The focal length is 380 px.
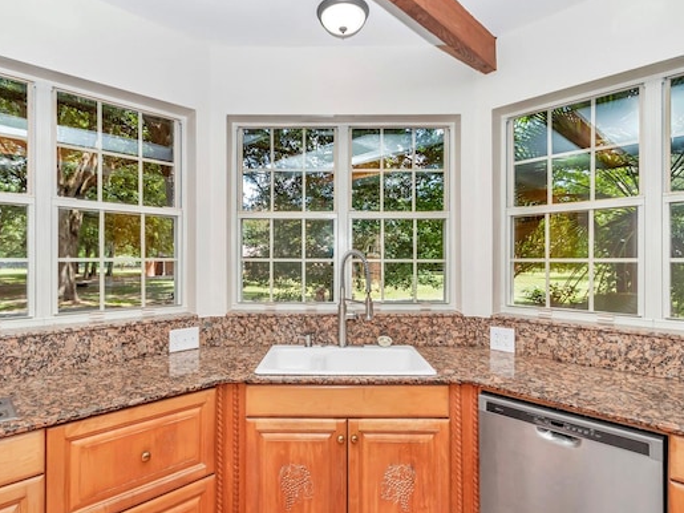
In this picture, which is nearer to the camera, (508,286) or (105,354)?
(105,354)

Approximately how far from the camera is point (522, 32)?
2.02 m

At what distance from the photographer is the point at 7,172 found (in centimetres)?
171

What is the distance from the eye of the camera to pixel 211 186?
2.18 metres

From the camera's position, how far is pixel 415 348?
6.77ft

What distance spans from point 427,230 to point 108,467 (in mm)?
1908

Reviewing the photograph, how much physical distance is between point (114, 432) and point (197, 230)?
1.14 m

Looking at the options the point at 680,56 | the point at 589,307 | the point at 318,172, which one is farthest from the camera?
the point at 318,172

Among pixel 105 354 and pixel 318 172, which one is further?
pixel 318 172

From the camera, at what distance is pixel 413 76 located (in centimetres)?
218

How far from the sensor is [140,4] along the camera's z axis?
1.83 m

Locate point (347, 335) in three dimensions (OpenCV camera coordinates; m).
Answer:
(0.03, 0.45, 2.16)

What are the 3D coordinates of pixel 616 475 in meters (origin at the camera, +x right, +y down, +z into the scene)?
(0.90, 0.72, 1.27)

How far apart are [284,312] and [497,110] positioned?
1.68 meters

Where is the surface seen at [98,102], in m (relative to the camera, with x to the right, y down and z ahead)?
(-1.26, -0.80, 1.94)

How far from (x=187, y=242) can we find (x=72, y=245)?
0.56 metres

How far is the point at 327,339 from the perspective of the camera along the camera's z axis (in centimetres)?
215

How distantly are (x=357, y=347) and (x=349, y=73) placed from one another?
5.08 ft

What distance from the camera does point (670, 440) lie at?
1188mm

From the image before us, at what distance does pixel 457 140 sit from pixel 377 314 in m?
1.14

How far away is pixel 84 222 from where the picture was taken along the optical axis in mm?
1901

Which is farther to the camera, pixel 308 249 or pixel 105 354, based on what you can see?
pixel 308 249

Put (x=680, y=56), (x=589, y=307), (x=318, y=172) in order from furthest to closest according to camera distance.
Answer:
1. (x=318, y=172)
2. (x=589, y=307)
3. (x=680, y=56)
